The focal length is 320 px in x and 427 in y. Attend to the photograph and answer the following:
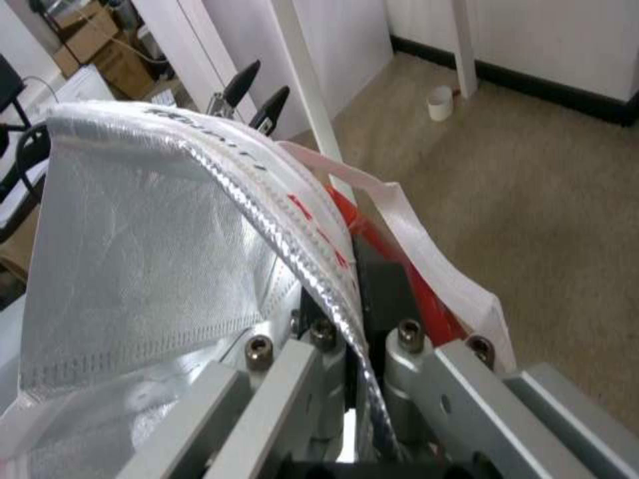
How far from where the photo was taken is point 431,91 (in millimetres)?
1211

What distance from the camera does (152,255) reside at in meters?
0.18

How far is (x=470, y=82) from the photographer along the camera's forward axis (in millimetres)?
1091

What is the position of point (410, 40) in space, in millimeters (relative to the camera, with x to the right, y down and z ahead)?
(371, -630, 1347)

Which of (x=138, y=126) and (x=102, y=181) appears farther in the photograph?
(x=102, y=181)

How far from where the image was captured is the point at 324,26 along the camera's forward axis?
48.70 inches

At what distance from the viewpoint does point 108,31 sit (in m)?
2.76

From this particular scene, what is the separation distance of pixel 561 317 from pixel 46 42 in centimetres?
372.9

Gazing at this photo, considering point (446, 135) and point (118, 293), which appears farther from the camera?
point (446, 135)

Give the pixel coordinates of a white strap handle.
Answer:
(426, 259)

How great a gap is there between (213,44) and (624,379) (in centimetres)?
137.7

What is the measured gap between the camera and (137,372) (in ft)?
0.63

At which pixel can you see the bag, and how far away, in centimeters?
(200,219), 18.5 centimeters

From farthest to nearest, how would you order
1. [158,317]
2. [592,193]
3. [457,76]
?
[457,76], [592,193], [158,317]

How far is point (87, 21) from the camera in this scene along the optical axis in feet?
8.89

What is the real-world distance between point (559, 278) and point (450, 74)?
0.72m

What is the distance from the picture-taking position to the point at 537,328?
683 mm

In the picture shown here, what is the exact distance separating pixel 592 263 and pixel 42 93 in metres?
3.49

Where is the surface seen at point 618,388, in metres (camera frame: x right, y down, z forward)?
(0.535, 0.201, 0.579)
